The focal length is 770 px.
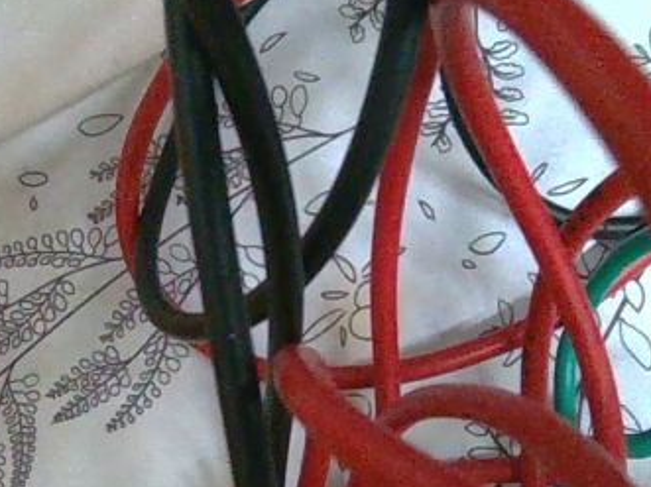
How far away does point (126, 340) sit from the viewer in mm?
107

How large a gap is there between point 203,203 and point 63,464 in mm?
56

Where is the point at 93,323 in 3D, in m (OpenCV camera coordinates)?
(-0.034, 0.011, 0.108)

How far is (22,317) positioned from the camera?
4.27 inches

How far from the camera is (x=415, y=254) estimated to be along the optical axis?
11.0 cm

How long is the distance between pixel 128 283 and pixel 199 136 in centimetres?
4.9

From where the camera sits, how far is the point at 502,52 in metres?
0.119

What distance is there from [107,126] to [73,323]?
0.031 metres

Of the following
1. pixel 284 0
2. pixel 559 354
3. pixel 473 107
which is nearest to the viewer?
pixel 473 107

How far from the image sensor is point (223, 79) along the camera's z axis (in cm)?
6.6

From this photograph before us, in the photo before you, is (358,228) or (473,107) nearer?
(473,107)

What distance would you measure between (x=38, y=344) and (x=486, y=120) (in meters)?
0.069

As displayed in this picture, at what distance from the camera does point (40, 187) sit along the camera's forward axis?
0.374 ft

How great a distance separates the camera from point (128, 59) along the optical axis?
118mm

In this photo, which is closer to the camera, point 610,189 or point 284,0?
point 610,189

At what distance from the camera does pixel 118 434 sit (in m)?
0.103

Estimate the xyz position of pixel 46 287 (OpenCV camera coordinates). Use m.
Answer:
(-0.041, 0.006, 0.110)

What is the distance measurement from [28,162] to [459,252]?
66 mm

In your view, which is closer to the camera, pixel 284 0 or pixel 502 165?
pixel 502 165

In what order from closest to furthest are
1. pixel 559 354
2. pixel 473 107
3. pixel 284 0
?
pixel 473 107 → pixel 559 354 → pixel 284 0

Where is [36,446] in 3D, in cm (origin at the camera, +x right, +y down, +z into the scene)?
(-4.1, 2.9, 10.3)

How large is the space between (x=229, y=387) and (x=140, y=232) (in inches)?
1.87

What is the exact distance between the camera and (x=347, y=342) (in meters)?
0.106
